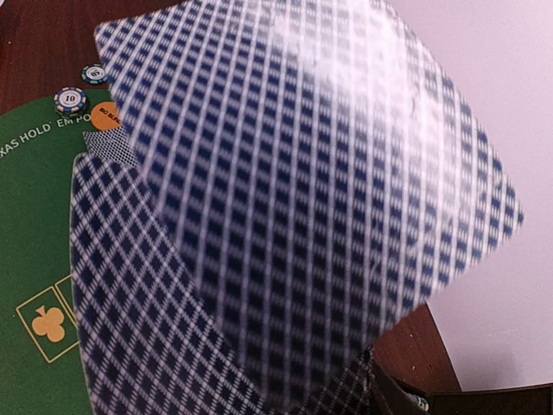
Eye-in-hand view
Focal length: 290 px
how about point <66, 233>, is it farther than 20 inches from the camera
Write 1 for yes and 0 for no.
0
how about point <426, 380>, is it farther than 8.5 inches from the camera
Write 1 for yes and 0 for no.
1
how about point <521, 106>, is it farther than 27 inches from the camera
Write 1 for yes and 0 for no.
0
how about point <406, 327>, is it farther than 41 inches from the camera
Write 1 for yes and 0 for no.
0
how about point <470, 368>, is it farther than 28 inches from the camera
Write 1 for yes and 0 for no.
0
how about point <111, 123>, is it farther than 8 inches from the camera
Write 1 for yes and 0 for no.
1
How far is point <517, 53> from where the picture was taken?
13 inches
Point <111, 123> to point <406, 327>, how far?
21 inches
